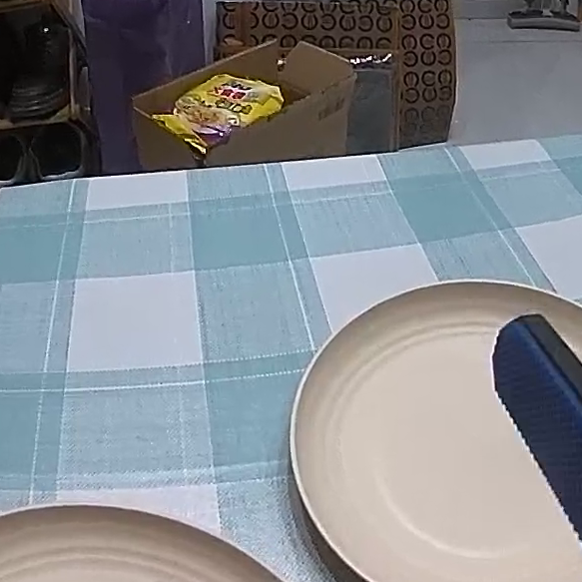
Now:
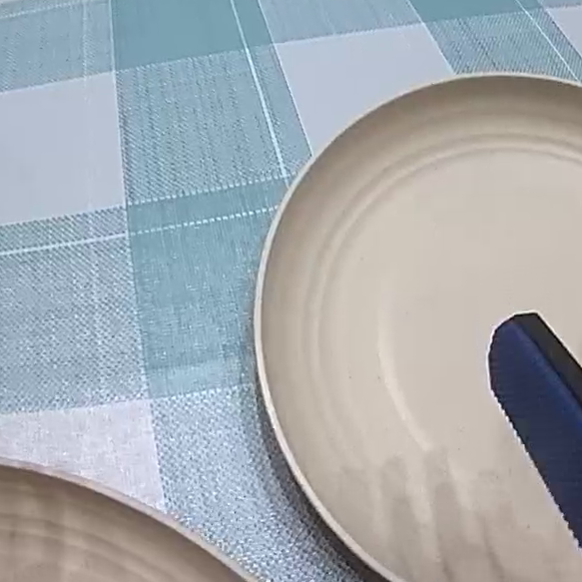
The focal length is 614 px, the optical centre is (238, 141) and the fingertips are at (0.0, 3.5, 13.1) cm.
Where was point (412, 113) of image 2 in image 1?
[404, 307]
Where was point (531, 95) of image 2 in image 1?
[491, 294]
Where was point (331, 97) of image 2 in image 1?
[348, 296]
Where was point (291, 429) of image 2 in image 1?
[315, 503]
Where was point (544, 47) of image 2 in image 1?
[509, 258]
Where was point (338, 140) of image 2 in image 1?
[351, 324]
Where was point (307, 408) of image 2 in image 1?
[326, 493]
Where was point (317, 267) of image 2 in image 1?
[332, 406]
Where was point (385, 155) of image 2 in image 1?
[383, 336]
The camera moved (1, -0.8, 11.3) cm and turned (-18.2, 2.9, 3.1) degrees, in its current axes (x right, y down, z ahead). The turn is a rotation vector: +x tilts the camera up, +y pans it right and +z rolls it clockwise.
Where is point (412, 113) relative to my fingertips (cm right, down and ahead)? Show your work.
In image 1: (404, 307)
Lens distortion: too large to triangulate
Depth ≈ 22.1 cm
Right of the camera ≈ 6.5 cm
Down from the camera ≈ -1.0 cm
Offset = (right, down, depth) − fingertips = (6.5, -1.0, 22.1) − (0.0, 3.5, 13.1) = (6.5, -4.5, 9.0) cm
Between the fingers? no
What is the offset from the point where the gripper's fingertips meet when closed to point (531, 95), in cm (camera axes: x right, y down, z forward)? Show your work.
In image 1: (491, 294)
Lens distortion: noticeable, but triangulation still works here
Corrected for the turn = (491, 294) rotated by (18.2, -2.9, -3.1) degrees = (452, 82)
Parallax in x = 452 − 531 = -79 px
Pixels from centre = 452 − 238 = 214 px
Depth = (focal length × move right − pixels from centre × move ahead) / parallax = (614 × 1 − 214 × 11.3) / (-79) = (614 − 2418.2) / (-79) = -1804.2 / (-79) = 22.8 cm
Right of the camera ≈ 11.8 cm
Down from the camera ≈ -1.9 cm
Offset = (right, down, depth) − fingertips = (11.8, -1.9, 22.8) − (0.0, 3.5, 13.1) = (11.8, -5.4, 9.7) cm
Between the fingers? no
